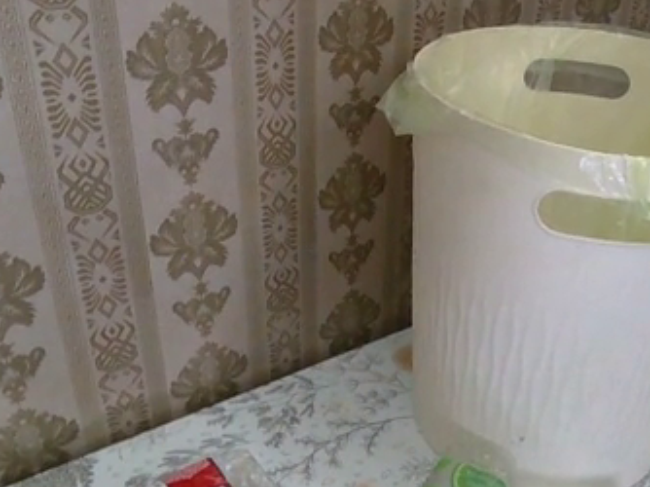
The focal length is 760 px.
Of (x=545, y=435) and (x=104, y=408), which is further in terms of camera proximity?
(x=104, y=408)

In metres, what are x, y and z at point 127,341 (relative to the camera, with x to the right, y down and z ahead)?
(-0.147, 0.074, 0.599)

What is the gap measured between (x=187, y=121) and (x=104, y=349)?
18.2 cm

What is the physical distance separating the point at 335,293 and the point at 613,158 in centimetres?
34.8

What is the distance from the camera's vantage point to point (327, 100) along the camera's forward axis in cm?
59.7

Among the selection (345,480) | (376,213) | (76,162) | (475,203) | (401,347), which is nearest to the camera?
(475,203)

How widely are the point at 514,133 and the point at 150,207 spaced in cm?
27.0

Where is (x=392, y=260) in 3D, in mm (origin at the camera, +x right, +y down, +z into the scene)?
(64, 16, 714)

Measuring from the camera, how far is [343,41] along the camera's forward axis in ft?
1.900

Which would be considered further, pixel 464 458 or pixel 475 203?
pixel 464 458

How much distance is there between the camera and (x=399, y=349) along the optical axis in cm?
72.0

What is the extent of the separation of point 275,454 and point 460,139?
0.991 feet

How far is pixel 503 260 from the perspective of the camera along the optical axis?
47.0 centimetres

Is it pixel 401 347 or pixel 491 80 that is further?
pixel 401 347

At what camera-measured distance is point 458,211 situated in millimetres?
483

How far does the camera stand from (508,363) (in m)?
0.507

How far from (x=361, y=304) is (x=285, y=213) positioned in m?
0.141

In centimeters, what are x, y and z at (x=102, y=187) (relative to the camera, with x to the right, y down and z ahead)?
(-14.7, -3.7, 53.4)

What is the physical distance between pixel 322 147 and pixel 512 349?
0.227 meters

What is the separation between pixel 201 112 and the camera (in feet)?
1.791

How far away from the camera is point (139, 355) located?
610 mm

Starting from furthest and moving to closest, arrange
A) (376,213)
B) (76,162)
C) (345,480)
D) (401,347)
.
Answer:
(401,347) → (376,213) → (345,480) → (76,162)

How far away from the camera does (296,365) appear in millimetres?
709
